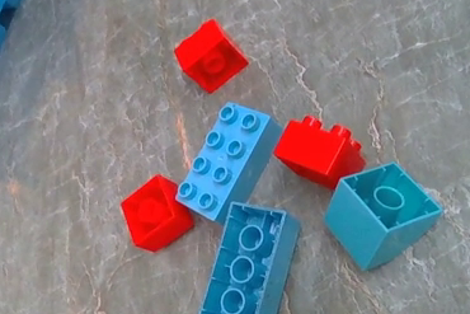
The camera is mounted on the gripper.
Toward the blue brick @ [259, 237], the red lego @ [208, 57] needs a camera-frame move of 1 inch to the right, 4 inches down and 2 inches back.
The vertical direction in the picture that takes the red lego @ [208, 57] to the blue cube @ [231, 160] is down.
